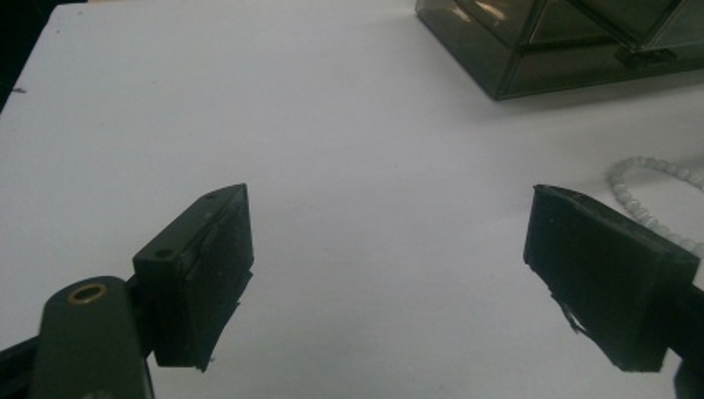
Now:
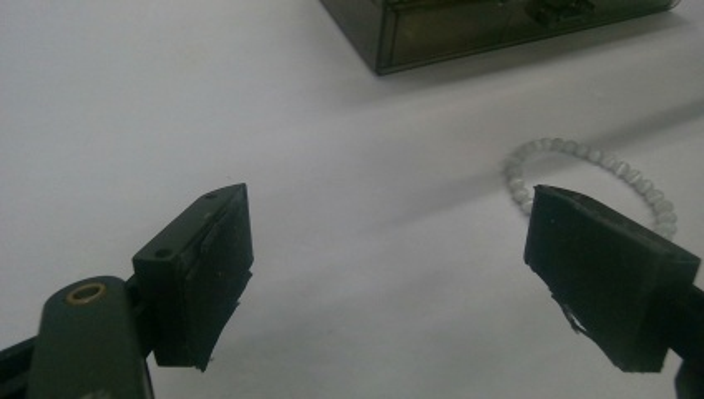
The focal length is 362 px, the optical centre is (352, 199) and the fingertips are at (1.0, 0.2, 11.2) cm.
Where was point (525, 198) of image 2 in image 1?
[629, 199]
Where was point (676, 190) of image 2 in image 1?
out of view
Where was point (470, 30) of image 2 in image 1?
[572, 70]
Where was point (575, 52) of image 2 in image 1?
[657, 92]
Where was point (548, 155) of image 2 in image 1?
[642, 170]
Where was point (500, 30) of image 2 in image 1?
[595, 71]
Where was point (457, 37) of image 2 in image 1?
[560, 74]
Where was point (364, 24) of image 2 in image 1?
[486, 60]
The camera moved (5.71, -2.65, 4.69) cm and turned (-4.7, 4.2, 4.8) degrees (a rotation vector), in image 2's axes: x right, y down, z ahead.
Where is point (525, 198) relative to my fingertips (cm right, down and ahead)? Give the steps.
Same point in image 1: (629, 199)
Lens distortion: small
Without the rotation = (629, 199) rotated by (4.7, -4.2, -4.8) degrees = (588, 149)
Disparity in x = 588 - 525 = 63 px
Pixels from centre = 588 - 352 = 236 px
Depth = (focal length * move right - pixels from centre * move ahead) / disparity = (362 * 5.71 - 236 * 4.69) / 63 = (2067.02 - 1106.84) / 63 = 960.18 / 63 = 15.2 cm
Right of the camera = (x - centre x) * depth / focal length = (525 - 352) * 15.2 / 362 = 7.3 cm
Down from the camera = (y - centre y) * depth / focal length = (198 - 199) * 15.2 / 362 = 0.0 cm
From the fingertips = (right, down, depth) - fingertips = (7.3, 0.0, 15.2) - (1.0, 0.2, 11.2) = (6.3, -0.2, 4.0) cm
Between the fingers? no
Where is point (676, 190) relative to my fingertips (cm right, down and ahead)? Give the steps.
Same point in image 1: out of view, so can't triangulate
Depth by eye: about 16.2 cm
Right of the camera: about 14.7 cm
Down from the camera: about -0.4 cm
From the fingertips = (right, down, depth) - fingertips = (14.7, -0.4, 16.2) - (1.0, 0.2, 11.2) = (13.7, -0.6, 5.0) cm
Between the fingers? no
